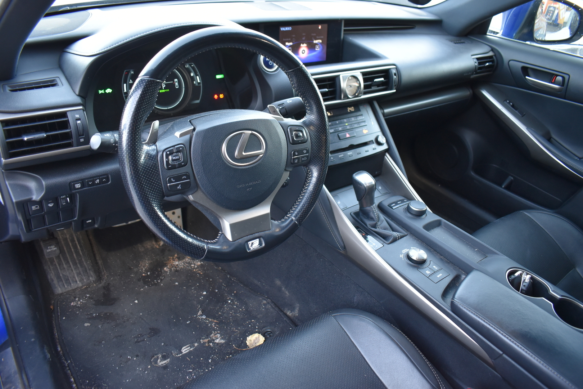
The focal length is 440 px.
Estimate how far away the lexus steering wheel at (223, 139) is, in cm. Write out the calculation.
Edge pixels: (223, 26), (223, 261)
Real size ≈ 38.8 cm
Size in the image = 261 - 26 = 235 px
Distance = focal length * real size / size in the image = 440 * 38.8 / 235 = 72.6 cm
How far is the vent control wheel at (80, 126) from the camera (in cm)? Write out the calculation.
Edge pixels: (78, 118), (81, 136)
Real size ≈ 2.9 cm
Size in the image = sqrt((81 - 78)^2 + (136 - 118)^2) = 18 px
Distance = focal length * real size / size in the image = 440 * 2.9 / 18 = 70.9 cm
